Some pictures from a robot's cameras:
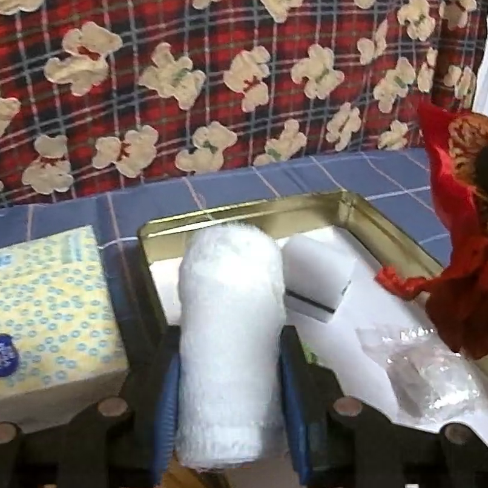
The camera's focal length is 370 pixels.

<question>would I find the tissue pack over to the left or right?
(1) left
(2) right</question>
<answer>1</answer>
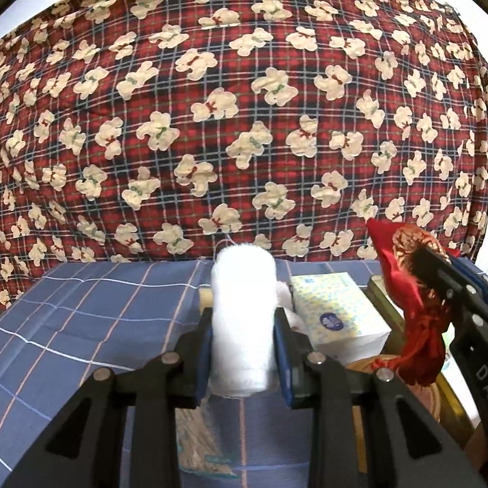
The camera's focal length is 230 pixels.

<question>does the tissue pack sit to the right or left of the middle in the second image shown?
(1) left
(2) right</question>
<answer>2</answer>
